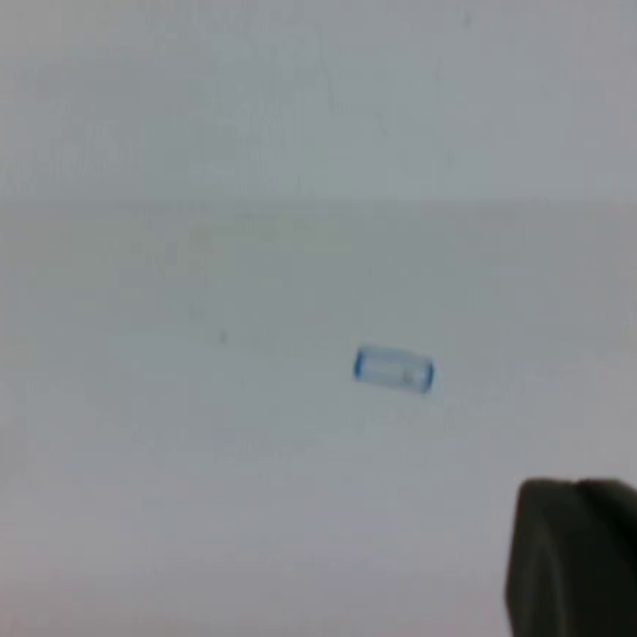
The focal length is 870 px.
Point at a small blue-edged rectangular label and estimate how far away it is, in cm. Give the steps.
Pixel: (393, 372)
Opposite edges: (354, 361), (434, 375)
Size in pixels = √((434 − 354)² + (375 − 361)²) = 81 px
Actual size ≈ 4.1 cm
Depth = focal length × actual size ÷ size in pixels = 870 × 4.1 ÷ 81 = 44.0 cm
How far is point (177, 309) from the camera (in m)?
0.497
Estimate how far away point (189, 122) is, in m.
0.551
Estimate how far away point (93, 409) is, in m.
0.424
